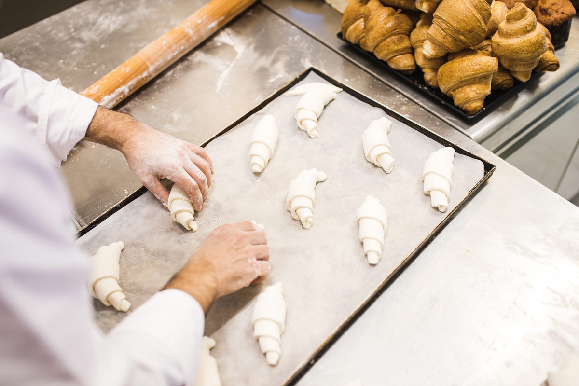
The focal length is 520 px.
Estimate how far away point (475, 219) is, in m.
0.921
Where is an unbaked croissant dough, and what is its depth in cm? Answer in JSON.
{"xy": [269, 322], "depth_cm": 79.5}
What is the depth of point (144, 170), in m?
0.928
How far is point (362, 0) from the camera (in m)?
1.161
